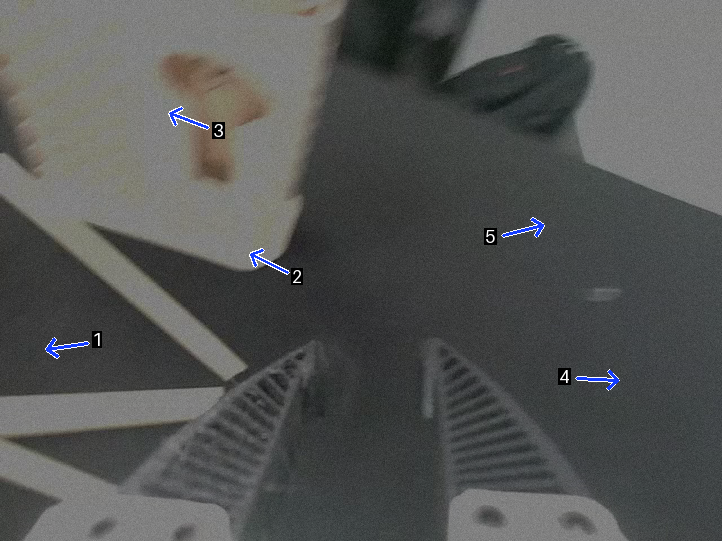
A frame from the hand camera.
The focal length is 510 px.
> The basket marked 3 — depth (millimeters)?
roughly 234 mm
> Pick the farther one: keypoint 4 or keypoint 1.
keypoint 4
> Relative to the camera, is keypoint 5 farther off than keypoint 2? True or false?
true
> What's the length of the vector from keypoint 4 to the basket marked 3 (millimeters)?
roughly 298 mm
